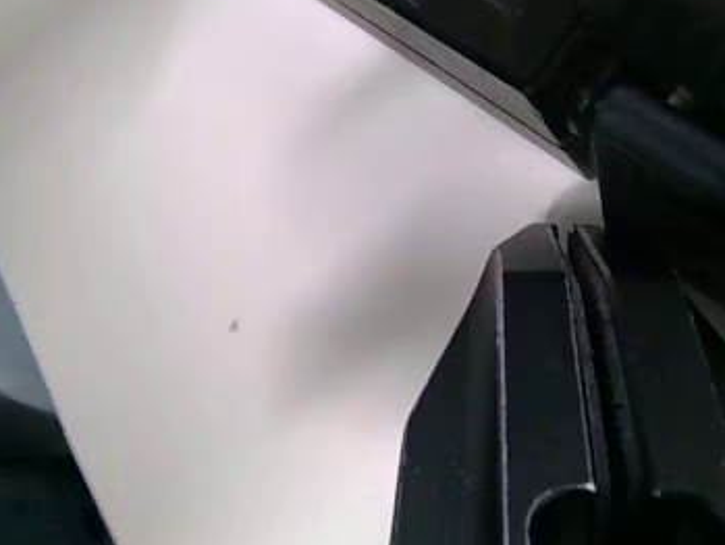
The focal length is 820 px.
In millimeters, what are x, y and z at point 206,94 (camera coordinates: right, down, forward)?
(-26, -30, 140)

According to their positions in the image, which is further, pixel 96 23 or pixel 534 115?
pixel 96 23

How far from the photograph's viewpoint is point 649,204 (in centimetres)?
7.0

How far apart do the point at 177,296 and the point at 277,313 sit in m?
0.020

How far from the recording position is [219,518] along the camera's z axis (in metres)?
0.122

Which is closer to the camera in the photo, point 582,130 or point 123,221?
point 582,130

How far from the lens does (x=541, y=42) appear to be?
0.218 ft

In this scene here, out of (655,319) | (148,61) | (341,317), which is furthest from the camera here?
(148,61)

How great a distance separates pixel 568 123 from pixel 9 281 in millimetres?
119

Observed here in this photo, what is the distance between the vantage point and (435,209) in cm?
11.5

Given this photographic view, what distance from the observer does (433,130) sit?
117mm

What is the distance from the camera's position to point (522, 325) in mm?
68

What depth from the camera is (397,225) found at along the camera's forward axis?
118 mm

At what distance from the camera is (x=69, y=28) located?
0.531 feet

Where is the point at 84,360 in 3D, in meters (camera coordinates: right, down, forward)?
(-0.045, 0.014, 0.142)

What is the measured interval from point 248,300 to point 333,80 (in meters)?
0.036

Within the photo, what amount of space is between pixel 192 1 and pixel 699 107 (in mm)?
108

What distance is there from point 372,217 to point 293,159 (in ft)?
0.059

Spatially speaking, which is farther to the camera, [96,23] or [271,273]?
[96,23]

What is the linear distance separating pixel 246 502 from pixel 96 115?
0.076 meters

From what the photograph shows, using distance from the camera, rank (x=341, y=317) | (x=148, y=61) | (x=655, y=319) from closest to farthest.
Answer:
(x=655, y=319) < (x=341, y=317) < (x=148, y=61)

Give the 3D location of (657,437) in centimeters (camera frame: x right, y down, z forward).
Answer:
(2.2, 1.2, 6.0)

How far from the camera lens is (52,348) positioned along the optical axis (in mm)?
146
